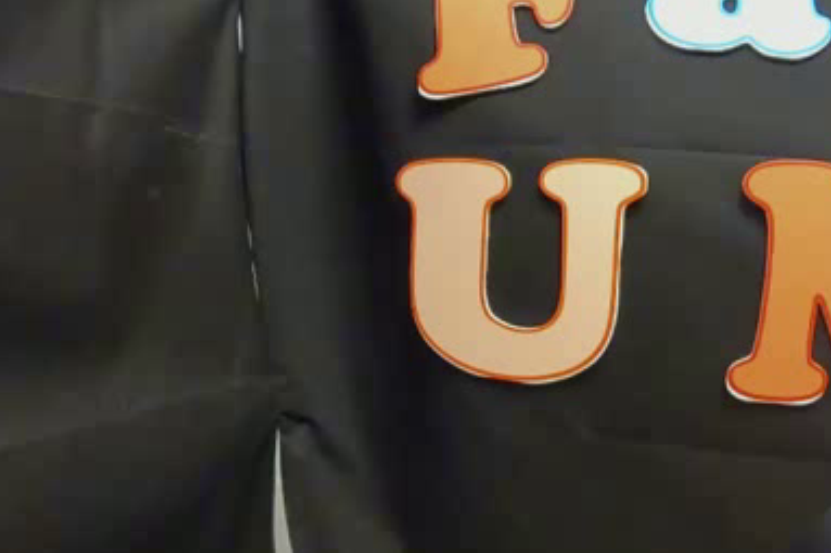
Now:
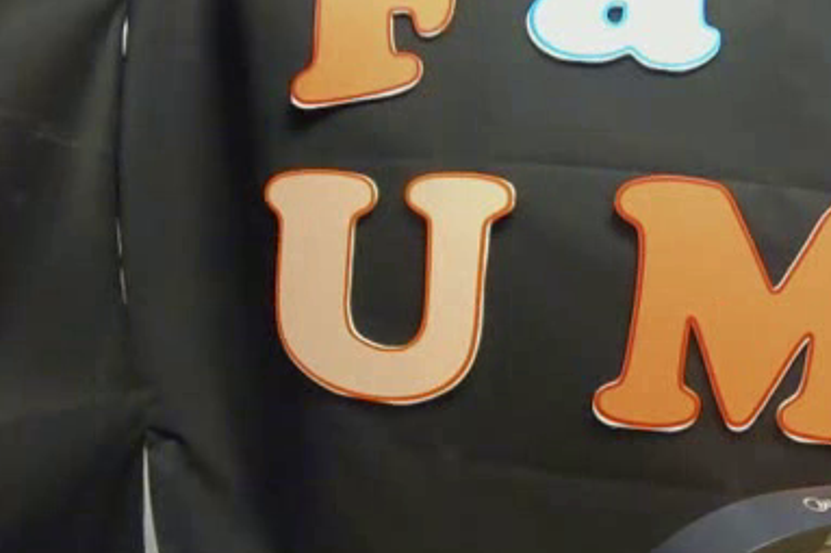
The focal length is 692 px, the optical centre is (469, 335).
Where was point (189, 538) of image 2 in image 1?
[319, 520]
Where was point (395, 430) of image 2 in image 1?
[530, 410]
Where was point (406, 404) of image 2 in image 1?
[544, 383]
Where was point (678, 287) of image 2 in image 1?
[804, 266]
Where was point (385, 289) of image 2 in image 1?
[520, 273]
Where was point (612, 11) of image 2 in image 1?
[727, 2]
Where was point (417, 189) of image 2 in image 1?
[551, 175]
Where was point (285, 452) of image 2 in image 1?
[411, 433]
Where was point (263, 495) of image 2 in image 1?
[395, 477]
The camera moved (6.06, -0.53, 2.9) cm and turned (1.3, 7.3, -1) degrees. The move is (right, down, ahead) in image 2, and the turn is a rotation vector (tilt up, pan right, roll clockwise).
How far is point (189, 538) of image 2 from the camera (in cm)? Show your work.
Same point in image 1: (319, 520)
Lens distortion: too large to triangulate
Estimated depth ≈ 96.9 cm
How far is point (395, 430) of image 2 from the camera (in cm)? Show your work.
Same point in image 1: (530, 410)
Lens distortion: too large to triangulate
Estimated depth ≈ 86.8 cm
